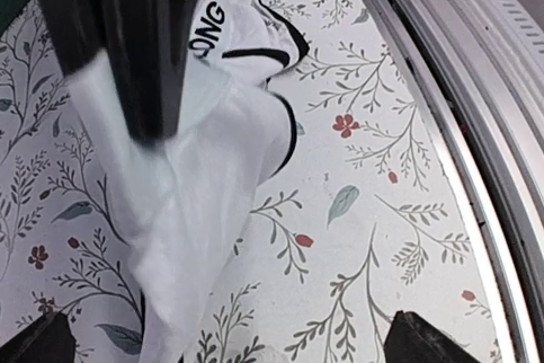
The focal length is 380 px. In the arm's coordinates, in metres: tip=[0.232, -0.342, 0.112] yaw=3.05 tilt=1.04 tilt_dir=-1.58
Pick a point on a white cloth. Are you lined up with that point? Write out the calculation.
White cloth: at (158, 211)
Where the gripper would land if it went straight down: (261, 354)
Offset right in the image ≈ -0.007 m
Offset up in the image ≈ 0.019 m
Image right, in the arm's axes = (cos(yaw), sin(yaw)) = (cos(3.05), sin(3.05)) = (-0.996, 0.091)
Image up, in the arm's axes = (-sin(yaw), cos(yaw)) = (-0.091, -0.996)
Move = offset right · image right + offset up · image up = -0.007 · (-0.996, 0.091) + 0.019 · (-0.091, -0.996) = (0.005, -0.020) m
New position = tip + move = (0.232, -0.342) + (0.005, -0.020) = (0.237, -0.362) m
Length of the move = √(0.005² + (-0.020)²) = 0.021 m
Lined up (within 0.02 m)? 0.021 ≥ 0.02, so no
